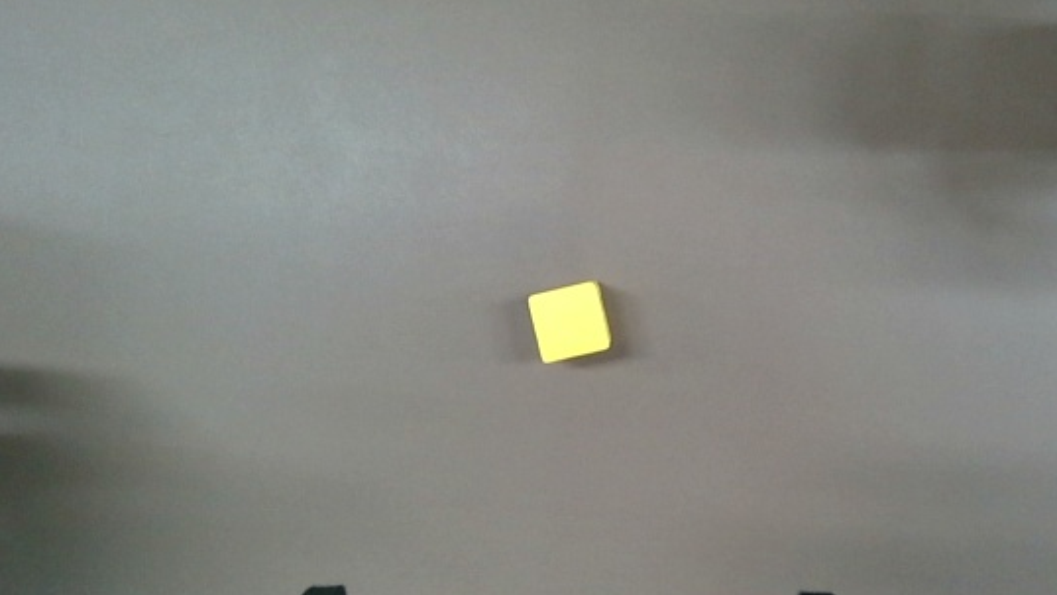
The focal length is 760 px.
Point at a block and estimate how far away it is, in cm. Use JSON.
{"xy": [568, 323], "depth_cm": 53.9}
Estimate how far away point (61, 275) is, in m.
0.600
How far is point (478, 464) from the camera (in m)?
0.602
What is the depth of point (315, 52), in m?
0.578
